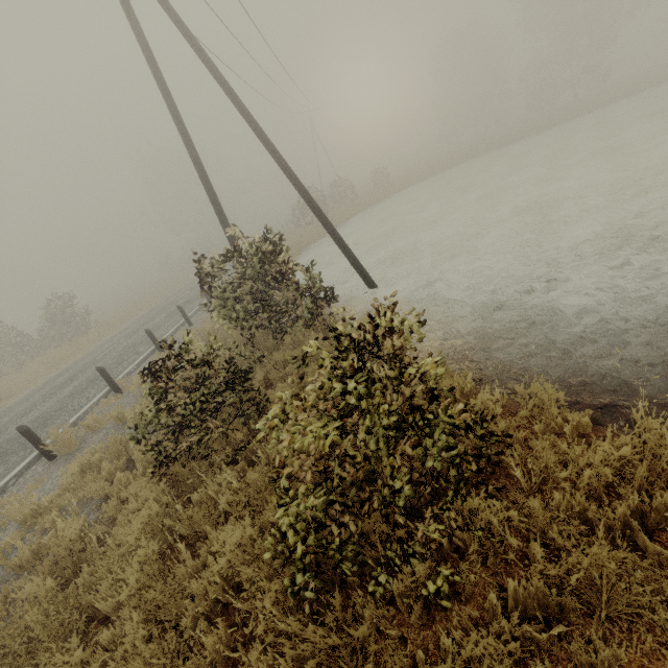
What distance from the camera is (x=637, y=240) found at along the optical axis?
7215mm

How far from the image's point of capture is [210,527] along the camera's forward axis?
4184 mm

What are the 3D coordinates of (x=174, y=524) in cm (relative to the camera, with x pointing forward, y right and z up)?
(448, -214, -256)

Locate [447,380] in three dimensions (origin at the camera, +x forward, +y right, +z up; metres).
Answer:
(4.32, 1.46, -0.60)

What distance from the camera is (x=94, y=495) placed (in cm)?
572

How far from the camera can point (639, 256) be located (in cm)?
660

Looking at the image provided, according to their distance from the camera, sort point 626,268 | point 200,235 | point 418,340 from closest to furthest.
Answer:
point 418,340 < point 626,268 < point 200,235

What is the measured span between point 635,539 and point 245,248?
6.93m

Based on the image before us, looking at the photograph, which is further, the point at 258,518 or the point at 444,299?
the point at 444,299

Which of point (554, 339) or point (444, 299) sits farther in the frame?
point (444, 299)

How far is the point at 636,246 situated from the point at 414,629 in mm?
8242

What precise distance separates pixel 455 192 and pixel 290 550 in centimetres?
2291

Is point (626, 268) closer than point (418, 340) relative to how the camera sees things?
No

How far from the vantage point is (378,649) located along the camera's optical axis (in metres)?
2.71

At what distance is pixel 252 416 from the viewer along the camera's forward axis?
5.59m

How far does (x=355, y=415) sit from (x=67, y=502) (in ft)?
18.8

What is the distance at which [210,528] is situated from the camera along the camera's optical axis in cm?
409

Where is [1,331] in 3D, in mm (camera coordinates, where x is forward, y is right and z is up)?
(22250, -22146, 174)

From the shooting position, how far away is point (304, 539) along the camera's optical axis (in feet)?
8.51

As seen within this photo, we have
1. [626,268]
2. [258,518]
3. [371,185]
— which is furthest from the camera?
[371,185]

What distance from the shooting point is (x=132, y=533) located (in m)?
4.15
